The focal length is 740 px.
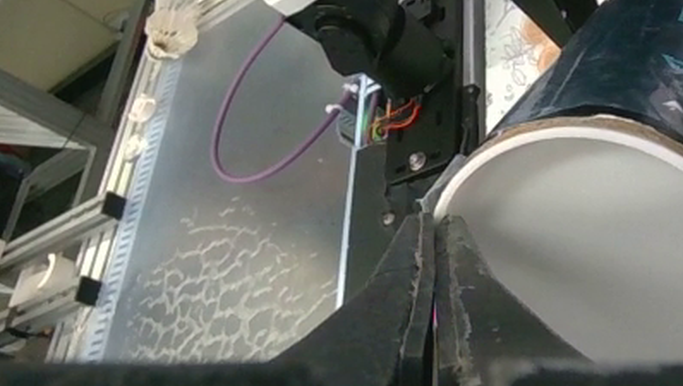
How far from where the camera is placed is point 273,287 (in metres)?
0.657

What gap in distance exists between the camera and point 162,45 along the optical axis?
99.8 centimetres

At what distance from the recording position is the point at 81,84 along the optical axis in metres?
3.373

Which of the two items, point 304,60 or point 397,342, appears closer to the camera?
point 397,342

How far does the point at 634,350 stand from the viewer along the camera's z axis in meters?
0.141

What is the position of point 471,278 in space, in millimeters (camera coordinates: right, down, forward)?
(18, 12, 103)

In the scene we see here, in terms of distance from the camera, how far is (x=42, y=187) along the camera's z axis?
9.583 ft

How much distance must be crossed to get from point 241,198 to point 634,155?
65.0 centimetres

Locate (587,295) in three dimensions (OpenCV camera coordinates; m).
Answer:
(0.047, 0.020, 0.140)

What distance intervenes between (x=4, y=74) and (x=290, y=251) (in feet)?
6.824

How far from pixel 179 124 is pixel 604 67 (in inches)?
32.11

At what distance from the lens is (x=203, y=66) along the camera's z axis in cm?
95.0

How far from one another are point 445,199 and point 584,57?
0.169 feet

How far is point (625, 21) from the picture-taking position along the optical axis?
0.592 ft

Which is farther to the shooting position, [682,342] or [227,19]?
[227,19]

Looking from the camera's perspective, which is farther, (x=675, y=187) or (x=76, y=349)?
(x=76, y=349)

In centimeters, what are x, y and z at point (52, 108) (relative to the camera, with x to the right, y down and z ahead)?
(-92.4, -27.9, 253.0)

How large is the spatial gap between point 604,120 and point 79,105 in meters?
3.344

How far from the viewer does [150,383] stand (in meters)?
0.036

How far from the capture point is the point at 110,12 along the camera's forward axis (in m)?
3.313

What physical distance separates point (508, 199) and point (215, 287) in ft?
2.002

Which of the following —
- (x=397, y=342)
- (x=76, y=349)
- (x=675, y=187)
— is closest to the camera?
(x=397, y=342)

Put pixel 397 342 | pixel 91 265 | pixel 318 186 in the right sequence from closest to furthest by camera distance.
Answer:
pixel 397 342, pixel 318 186, pixel 91 265
